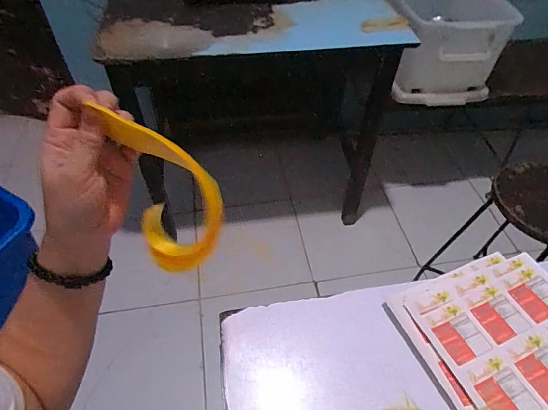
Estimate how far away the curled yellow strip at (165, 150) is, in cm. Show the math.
Edge pixels: (97, 103), (173, 272)
Physical span ≈ 16.3 cm
Span in pixels = sqrt((173 - 97)^2 + (272 - 103)^2) = 185 px
Focal length ≈ 390 px
Depth = focal length * physical span / span in pixels = 390 * 16.3 / 185 = 34.4 cm
